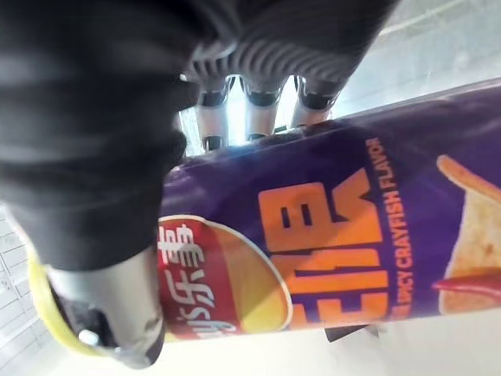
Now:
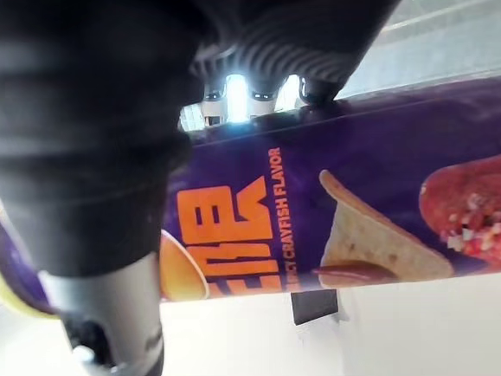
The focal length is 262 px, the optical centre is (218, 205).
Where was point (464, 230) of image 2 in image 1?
out of view
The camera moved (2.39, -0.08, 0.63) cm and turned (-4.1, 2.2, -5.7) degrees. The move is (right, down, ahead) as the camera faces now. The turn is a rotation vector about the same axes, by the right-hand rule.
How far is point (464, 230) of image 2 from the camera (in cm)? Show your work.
Match in image 1: out of view, so can't triangulate
Depth ~ 8.1 cm
